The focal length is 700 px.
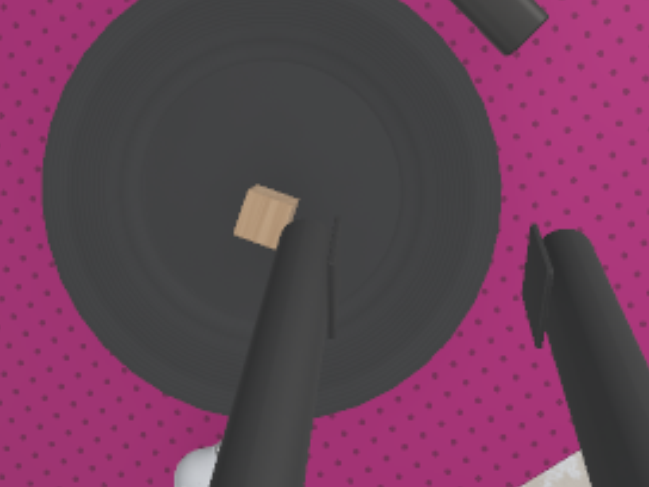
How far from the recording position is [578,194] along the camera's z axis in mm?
354

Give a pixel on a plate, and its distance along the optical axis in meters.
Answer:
(294, 125), 0.357 meters

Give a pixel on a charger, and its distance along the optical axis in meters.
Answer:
(492,1), 0.317 meters

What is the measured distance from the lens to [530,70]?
34.3cm

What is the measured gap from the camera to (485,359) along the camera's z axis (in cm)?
37.6

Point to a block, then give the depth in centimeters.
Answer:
(266, 216), 34.5 centimeters

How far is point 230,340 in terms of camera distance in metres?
0.379

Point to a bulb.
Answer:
(196,476)
